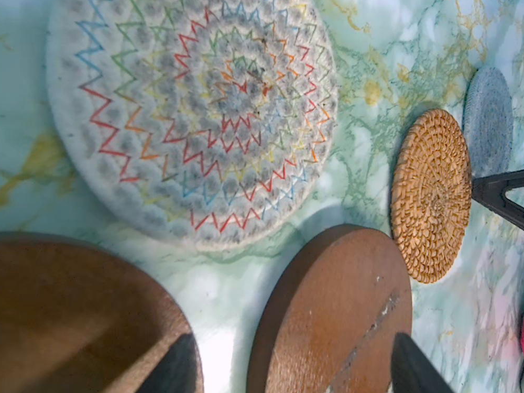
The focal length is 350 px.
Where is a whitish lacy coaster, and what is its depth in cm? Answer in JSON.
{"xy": [192, 82], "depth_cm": 11.2}
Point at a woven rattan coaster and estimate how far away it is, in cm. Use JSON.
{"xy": [433, 190], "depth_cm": 23.0}
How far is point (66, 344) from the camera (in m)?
0.084
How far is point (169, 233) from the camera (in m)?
0.105
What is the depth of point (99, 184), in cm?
9.3
